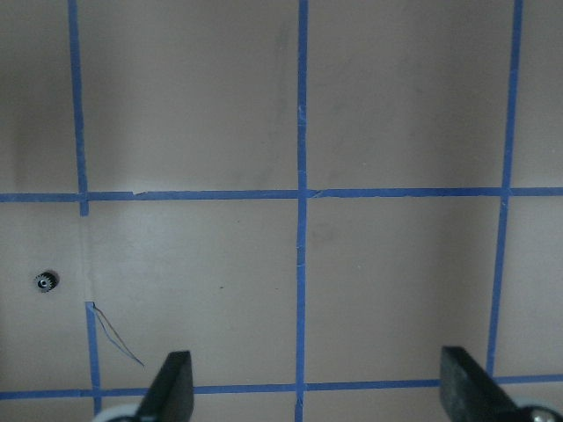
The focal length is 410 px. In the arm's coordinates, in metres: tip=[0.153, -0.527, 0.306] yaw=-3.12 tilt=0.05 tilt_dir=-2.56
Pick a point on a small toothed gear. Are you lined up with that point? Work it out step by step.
Small toothed gear: pixel (46, 281)
Where the gripper would land: (283, 237)
Offset right in the picture ≈ -0.271 m
Offset up in the picture ≈ -0.041 m
Picture right, in the arm's axes = (cos(yaw), sin(yaw)) = (cos(-3.12), sin(-3.12)) = (-1.000, -0.022)
Picture up, in the arm's axes = (-sin(yaw), cos(yaw)) = (0.022, -1.000)
Move = offset right × picture right + offset up × picture up = -0.271 × (-1.000, -0.022) + (-0.041) × (0.022, -1.000) = (0.270, 0.047) m
New position = tip + move = (0.153, -0.527) + (0.270, 0.047) = (0.423, -0.480) m
Length of the move = √(0.270² + 0.047²) = 0.274 m
Lined up (within 0.02 m)? 0.274 ≥ 0.02, so no
